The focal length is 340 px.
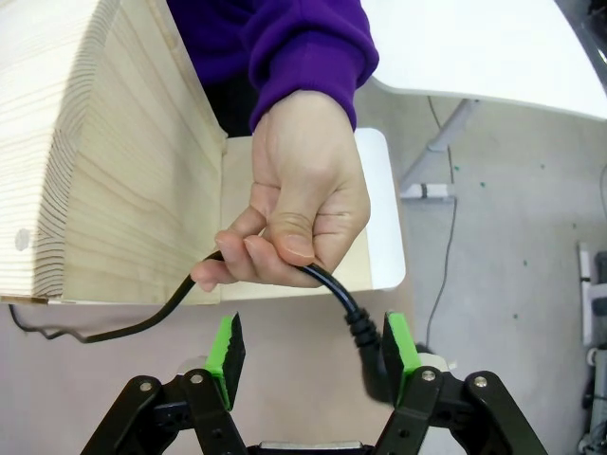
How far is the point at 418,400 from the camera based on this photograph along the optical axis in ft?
0.274

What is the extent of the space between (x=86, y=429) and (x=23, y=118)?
1.590 ft

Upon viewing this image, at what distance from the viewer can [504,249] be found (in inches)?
53.46

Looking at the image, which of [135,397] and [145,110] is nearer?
[135,397]

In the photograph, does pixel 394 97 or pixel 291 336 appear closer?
pixel 291 336

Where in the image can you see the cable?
[327, 281]

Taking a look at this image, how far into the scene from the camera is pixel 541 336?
4.183ft

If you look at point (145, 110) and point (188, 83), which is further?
point (188, 83)

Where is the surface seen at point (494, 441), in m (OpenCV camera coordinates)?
(0.052, 0.056, 0.071)

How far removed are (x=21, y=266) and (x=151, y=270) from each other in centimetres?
10.5

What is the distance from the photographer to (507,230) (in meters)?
1.376

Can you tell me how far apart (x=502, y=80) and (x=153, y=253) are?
63.6 centimetres

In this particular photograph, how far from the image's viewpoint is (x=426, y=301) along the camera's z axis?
1.319 meters

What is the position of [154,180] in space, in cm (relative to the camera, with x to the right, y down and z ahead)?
(-9.5, -3.5, 20.1)

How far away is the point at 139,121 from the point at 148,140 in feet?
0.051

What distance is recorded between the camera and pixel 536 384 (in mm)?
1228

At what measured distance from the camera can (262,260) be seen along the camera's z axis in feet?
0.559

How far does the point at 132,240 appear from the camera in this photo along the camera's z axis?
0.554 feet
